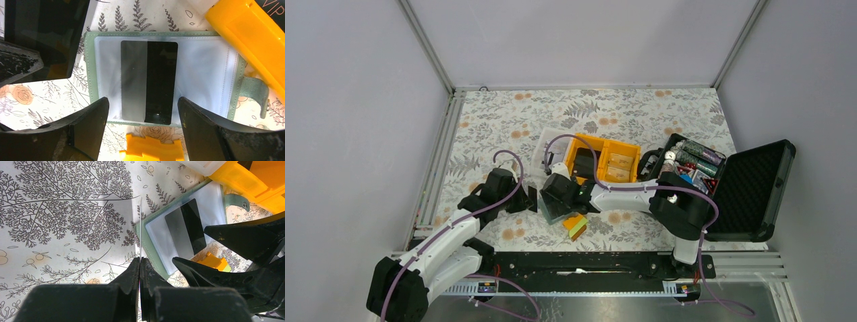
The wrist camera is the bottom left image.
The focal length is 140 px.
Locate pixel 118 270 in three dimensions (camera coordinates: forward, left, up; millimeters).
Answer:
(192, 32, -36)

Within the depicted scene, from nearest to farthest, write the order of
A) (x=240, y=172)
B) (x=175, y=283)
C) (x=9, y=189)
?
(x=9, y=189) → (x=240, y=172) → (x=175, y=283)

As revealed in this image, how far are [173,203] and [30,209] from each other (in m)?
0.162

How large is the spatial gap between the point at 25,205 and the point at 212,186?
23.9cm

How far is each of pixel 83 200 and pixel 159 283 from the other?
120 mm

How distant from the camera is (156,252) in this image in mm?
208

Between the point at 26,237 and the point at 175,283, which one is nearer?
the point at 26,237

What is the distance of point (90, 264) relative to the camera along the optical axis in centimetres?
17.3

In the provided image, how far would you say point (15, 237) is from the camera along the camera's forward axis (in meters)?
0.134

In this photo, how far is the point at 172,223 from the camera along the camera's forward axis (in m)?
0.199

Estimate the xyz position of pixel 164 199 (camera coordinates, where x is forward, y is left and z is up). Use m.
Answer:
(0.192, -0.028, 0.058)

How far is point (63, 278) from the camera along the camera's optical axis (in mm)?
163

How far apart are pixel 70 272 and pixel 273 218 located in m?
0.231

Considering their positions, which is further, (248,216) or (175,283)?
(248,216)

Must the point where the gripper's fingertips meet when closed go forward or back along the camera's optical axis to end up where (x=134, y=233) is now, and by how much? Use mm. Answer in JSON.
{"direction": "forward", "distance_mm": 38}

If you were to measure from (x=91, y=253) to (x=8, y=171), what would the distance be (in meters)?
0.102

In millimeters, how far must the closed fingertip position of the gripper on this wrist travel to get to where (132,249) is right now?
46

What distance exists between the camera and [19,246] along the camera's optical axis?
0.450ft

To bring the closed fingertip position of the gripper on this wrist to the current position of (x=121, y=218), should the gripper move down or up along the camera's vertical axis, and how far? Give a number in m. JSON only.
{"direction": "up", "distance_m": 0.048}

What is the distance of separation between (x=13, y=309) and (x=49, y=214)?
10.7 centimetres

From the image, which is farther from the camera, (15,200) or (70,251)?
(70,251)

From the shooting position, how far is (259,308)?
103mm

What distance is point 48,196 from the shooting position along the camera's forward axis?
13.7 centimetres

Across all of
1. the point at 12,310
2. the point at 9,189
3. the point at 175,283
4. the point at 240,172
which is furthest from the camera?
the point at 175,283

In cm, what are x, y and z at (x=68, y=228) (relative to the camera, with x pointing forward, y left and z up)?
(15.2, 7.9, 1.6)

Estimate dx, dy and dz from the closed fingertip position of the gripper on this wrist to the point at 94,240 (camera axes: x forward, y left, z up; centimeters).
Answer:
(1.8, 5.4, 2.1)

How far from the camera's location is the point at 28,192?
0.129m
